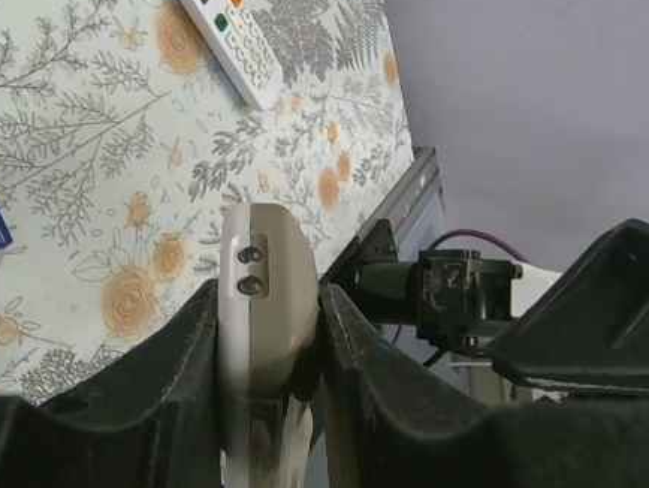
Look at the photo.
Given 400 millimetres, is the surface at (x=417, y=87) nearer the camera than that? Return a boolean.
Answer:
False
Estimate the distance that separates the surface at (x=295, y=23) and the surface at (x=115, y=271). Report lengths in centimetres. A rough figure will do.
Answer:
28 centimetres
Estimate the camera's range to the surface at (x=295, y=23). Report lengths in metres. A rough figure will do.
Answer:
0.50 metres
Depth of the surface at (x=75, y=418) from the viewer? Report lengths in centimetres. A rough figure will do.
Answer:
7 centimetres
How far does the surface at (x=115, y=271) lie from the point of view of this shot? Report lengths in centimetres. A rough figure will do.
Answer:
33 centimetres
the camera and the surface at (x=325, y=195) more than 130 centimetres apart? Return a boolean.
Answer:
False
